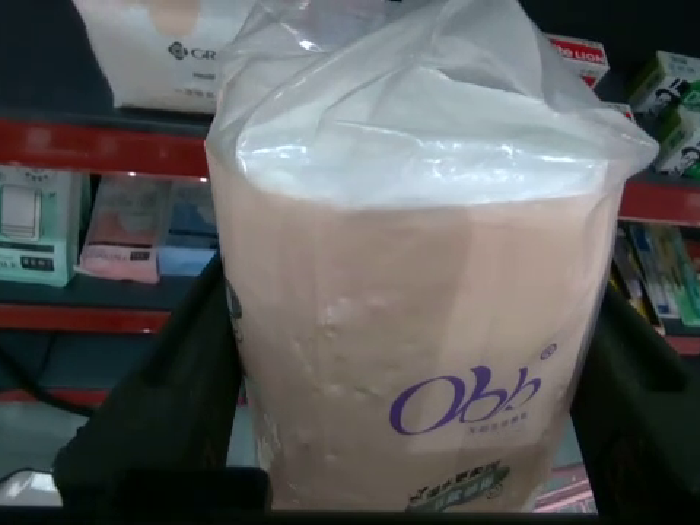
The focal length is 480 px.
The distance from the camera to the point at (187, 134) is 40.0 centimetres.
In this image, the depth of the point at (582, 63) is roughly 46.4 centimetres.
In this image, the depth of the point at (178, 204) is roughly 79.6 centimetres.
